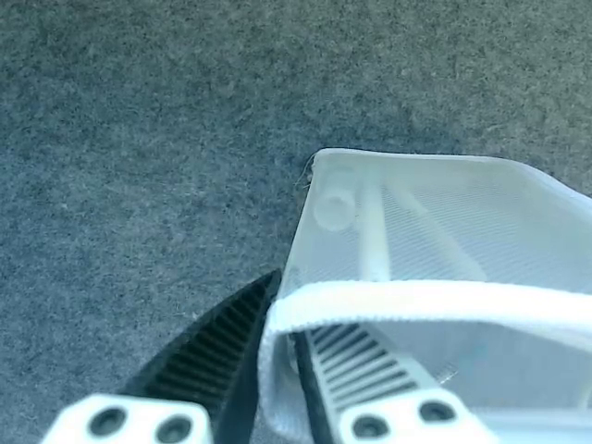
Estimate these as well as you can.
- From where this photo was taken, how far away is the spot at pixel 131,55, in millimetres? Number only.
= 262
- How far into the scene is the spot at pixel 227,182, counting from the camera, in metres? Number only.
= 0.266
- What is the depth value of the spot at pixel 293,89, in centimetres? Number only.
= 26.8
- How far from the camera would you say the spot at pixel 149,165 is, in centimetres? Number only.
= 26.3
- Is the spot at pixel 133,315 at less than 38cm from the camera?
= yes
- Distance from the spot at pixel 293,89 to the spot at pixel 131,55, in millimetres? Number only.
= 103
